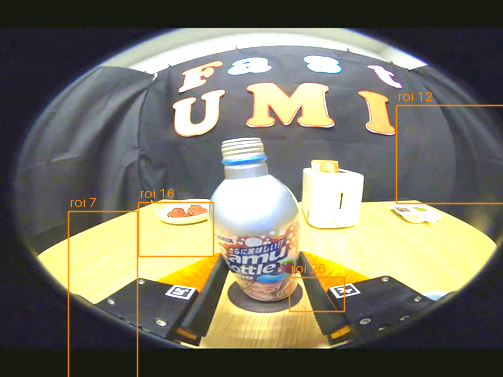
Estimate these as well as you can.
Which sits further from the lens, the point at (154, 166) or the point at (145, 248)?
The point at (154, 166).

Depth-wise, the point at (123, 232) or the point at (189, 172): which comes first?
The point at (123, 232).

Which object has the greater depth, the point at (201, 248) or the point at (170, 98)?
The point at (170, 98).

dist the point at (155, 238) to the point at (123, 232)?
150 mm.

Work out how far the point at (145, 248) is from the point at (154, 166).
877 mm.

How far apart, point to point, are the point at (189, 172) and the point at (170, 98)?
614 mm.

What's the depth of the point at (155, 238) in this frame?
402 mm.

